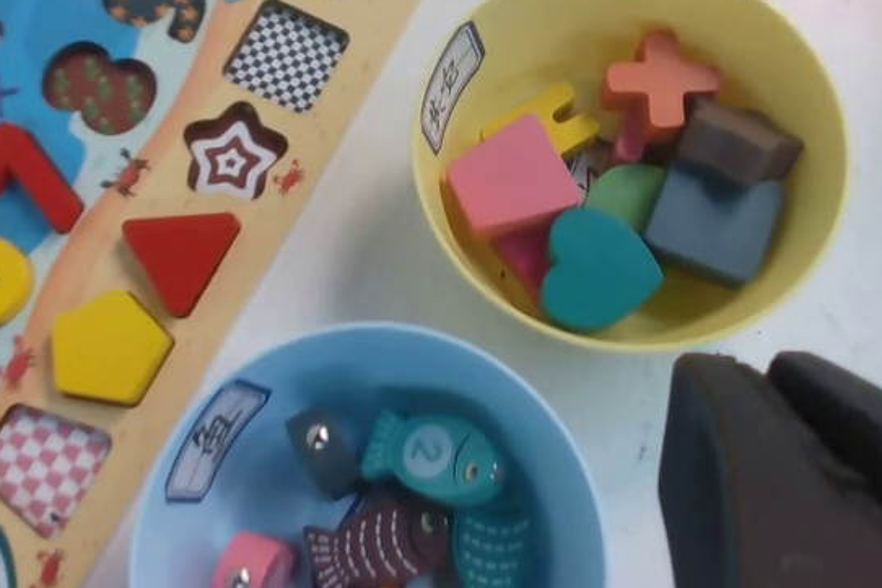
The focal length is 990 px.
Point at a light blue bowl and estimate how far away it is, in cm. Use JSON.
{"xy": [267, 365], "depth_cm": 25.8}
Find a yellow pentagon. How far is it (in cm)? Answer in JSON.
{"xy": [108, 347], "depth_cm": 29.9}
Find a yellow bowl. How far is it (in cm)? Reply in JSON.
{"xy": [796, 65], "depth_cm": 27.4}
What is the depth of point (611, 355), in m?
0.296
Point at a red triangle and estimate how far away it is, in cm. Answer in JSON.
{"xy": [179, 259], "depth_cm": 31.0}
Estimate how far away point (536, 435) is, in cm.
25.3
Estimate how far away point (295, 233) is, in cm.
31.6
